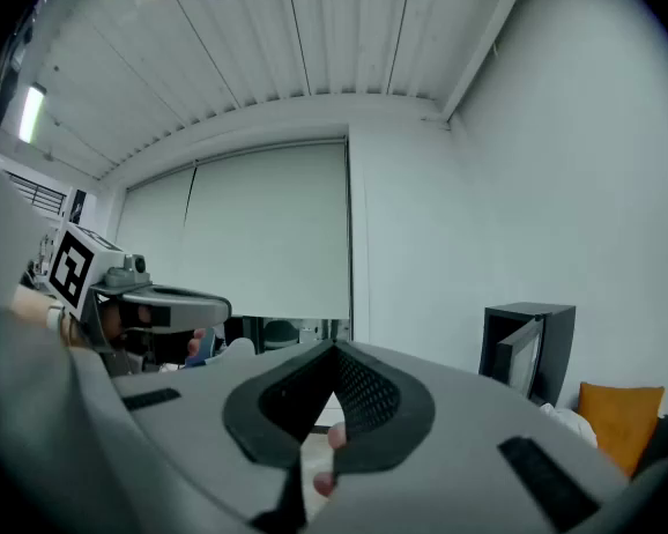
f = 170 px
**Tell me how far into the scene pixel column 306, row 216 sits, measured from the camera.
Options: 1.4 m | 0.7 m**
1.4 m

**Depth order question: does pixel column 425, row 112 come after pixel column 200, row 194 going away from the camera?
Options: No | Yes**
No

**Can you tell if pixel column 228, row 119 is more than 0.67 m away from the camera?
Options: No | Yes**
Yes

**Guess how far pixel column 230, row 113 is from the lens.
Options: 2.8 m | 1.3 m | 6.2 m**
1.3 m

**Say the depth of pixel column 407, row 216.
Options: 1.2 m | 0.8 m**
1.2 m

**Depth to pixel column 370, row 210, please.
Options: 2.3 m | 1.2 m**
1.2 m

